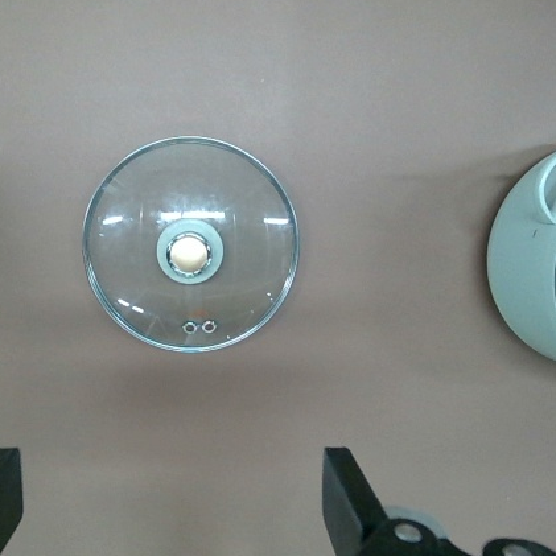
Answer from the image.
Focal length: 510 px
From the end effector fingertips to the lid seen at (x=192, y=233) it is 377mm.
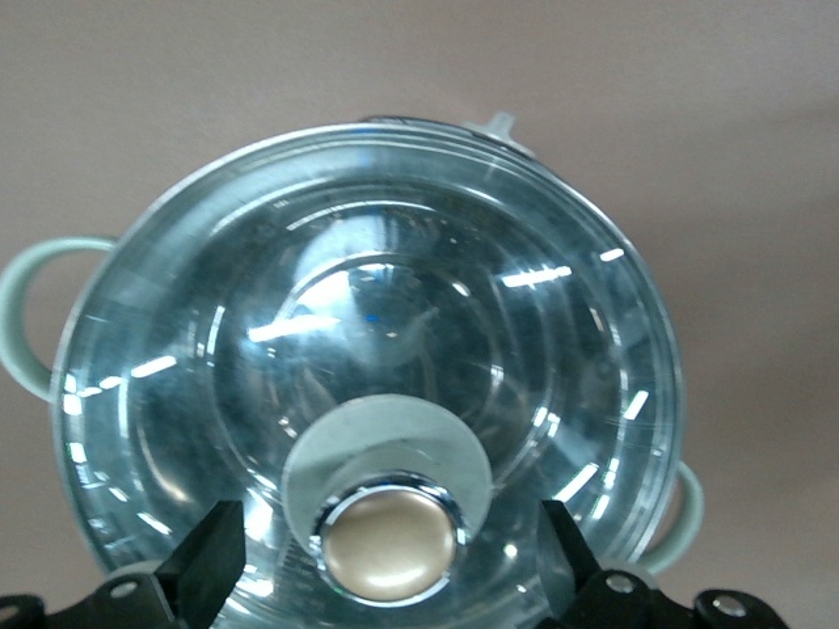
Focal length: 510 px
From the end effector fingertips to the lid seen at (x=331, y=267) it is 121mm.
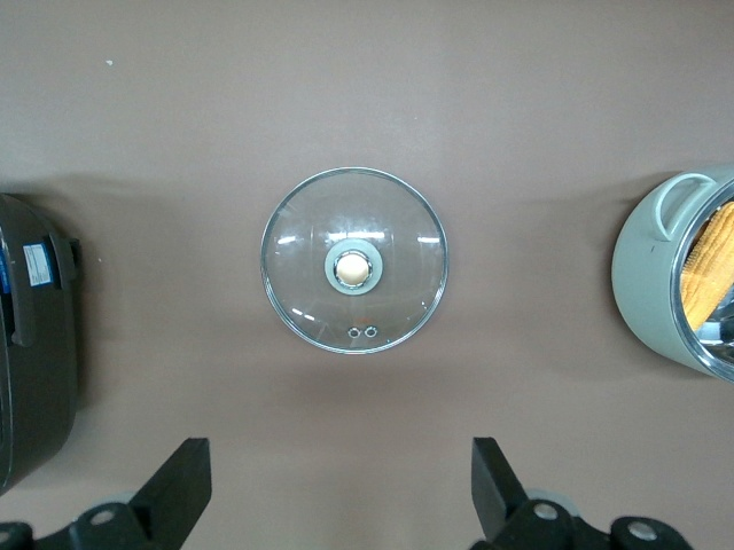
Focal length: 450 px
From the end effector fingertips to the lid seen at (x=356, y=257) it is 361mm.
